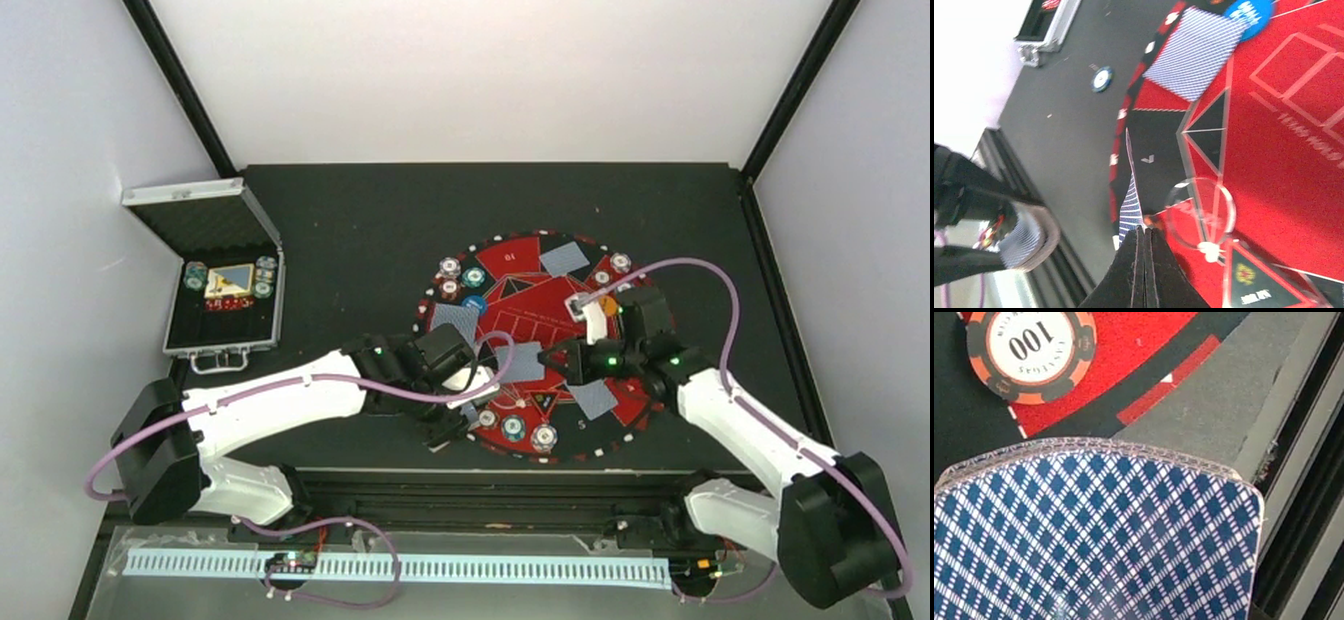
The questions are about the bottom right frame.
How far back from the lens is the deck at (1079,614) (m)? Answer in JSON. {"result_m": 0.081}
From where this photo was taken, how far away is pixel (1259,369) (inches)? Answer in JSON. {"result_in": 7.5}
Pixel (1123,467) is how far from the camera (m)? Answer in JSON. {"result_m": 0.075}
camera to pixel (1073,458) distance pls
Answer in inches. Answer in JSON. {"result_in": 2.9}
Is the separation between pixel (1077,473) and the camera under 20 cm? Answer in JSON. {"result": true}
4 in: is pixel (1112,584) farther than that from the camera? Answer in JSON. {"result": false}
